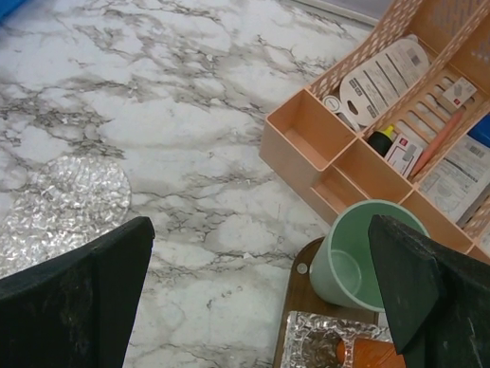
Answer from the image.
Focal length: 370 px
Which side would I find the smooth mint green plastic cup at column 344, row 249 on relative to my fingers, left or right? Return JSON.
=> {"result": "right"}
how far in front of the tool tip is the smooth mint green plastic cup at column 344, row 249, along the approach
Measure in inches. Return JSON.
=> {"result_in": 4.5}
